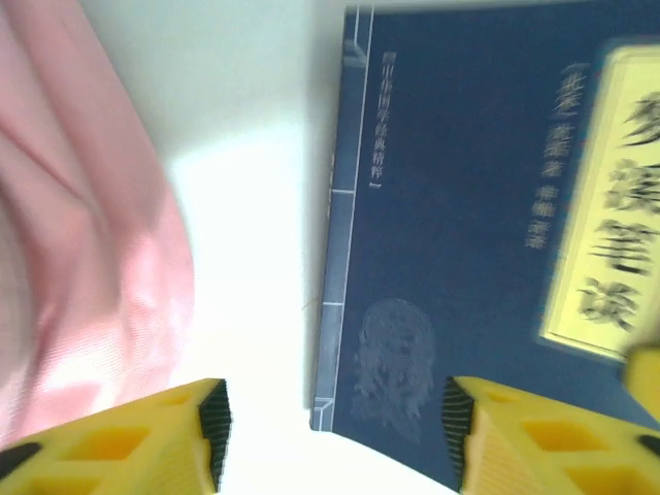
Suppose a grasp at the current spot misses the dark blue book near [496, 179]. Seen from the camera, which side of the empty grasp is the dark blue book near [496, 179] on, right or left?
right
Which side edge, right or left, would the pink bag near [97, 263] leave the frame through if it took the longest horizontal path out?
right
